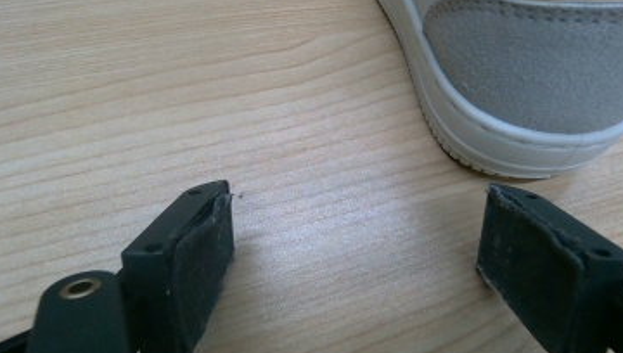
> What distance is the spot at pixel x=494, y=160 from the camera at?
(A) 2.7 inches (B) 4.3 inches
(B) 4.3 inches
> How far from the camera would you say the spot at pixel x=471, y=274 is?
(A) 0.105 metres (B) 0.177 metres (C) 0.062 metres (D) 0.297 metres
(A) 0.105 metres
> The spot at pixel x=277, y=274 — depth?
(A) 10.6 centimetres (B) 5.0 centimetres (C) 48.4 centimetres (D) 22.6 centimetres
(A) 10.6 centimetres
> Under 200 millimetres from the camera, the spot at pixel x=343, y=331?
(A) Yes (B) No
(A) Yes
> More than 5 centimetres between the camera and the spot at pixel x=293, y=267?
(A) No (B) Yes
(B) Yes
